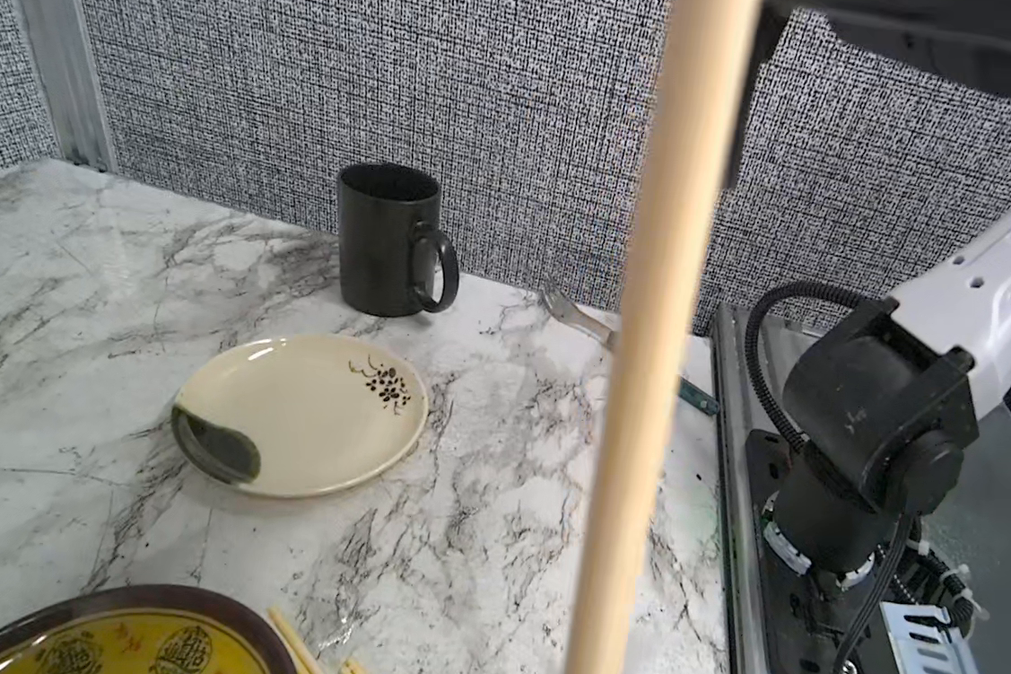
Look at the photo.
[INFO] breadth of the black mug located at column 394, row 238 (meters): 0.087
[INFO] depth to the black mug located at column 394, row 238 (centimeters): 46.6
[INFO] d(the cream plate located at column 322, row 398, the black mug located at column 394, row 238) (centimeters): 13.6
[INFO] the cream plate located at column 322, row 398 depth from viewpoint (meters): 0.398
